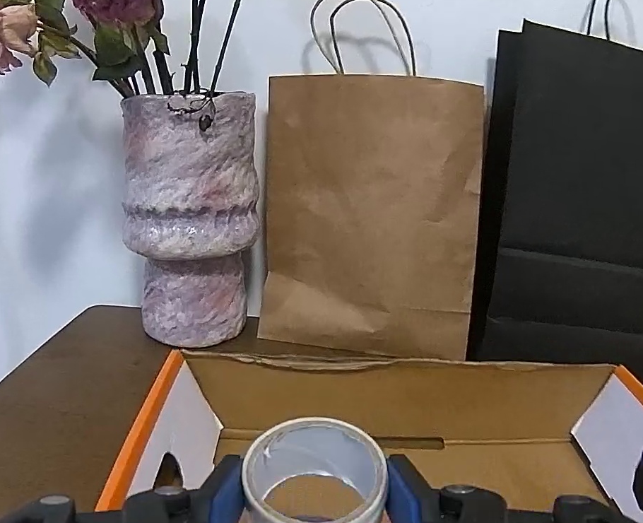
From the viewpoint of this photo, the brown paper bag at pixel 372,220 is 19 inches away.
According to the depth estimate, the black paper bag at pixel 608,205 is 16 inches from the camera.
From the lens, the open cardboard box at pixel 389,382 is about 14 inches away.
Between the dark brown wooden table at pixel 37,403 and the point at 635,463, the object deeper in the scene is the dark brown wooden table at pixel 37,403.
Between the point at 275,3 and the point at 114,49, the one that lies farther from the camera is the point at 275,3.
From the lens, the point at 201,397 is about 14 inches away.
